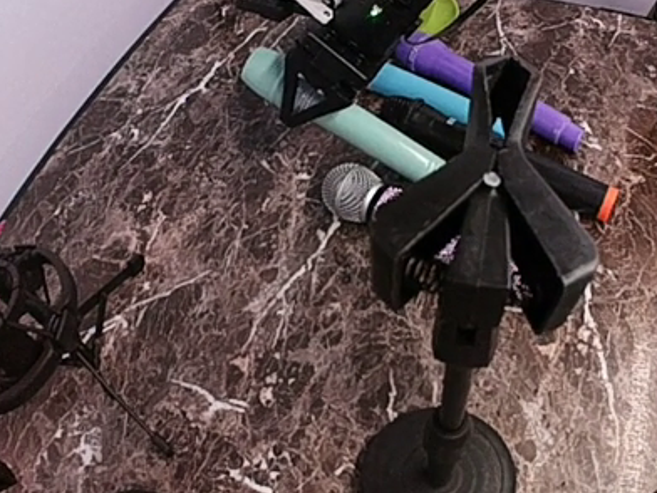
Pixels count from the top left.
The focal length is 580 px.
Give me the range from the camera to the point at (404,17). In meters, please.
0.406m
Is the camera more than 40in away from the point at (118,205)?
no
